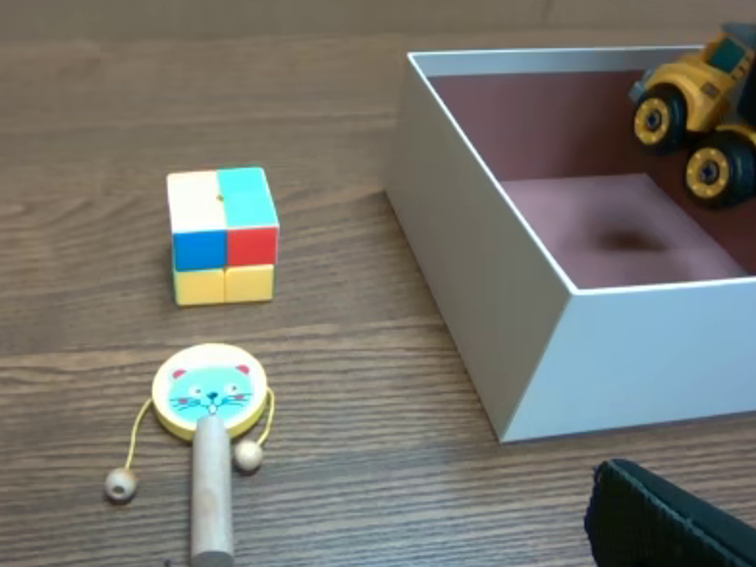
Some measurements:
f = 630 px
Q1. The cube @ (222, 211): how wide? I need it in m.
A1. About 0.049 metres

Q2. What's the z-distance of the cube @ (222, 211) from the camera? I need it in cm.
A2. About 29.8 centimetres

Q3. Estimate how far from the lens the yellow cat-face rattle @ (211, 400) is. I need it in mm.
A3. About 266 millimetres

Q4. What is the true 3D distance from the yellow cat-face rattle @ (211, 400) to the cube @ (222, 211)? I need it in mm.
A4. About 88 millimetres

